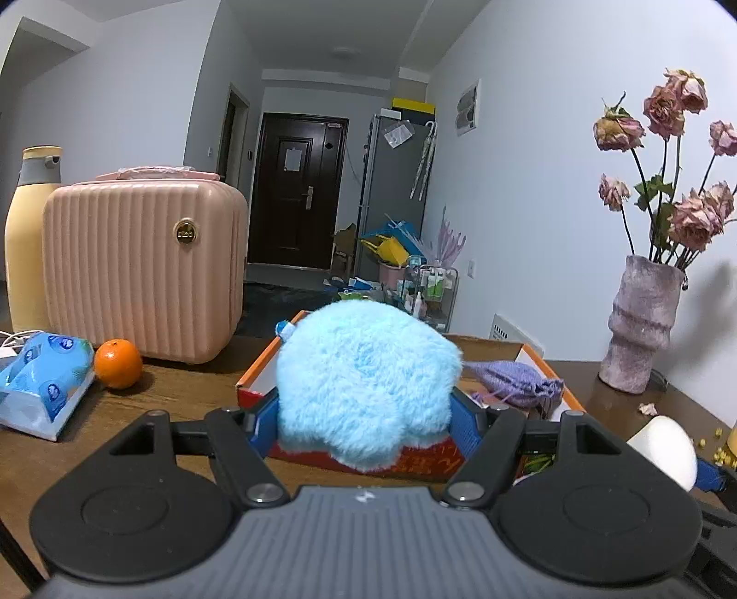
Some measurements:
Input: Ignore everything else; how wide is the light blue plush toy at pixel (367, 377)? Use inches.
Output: Best guess: 2.9 in.
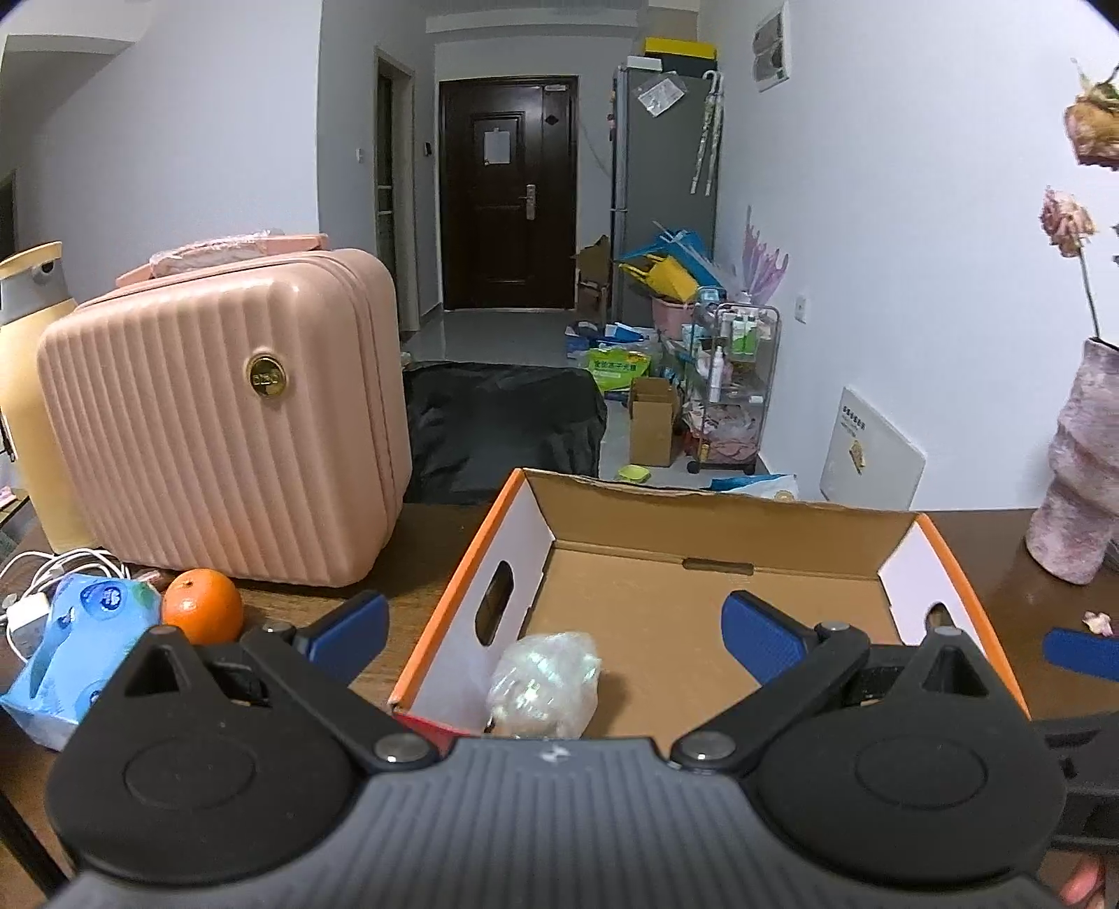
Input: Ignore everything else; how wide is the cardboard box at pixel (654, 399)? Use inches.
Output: Best guess: 6.7 in.
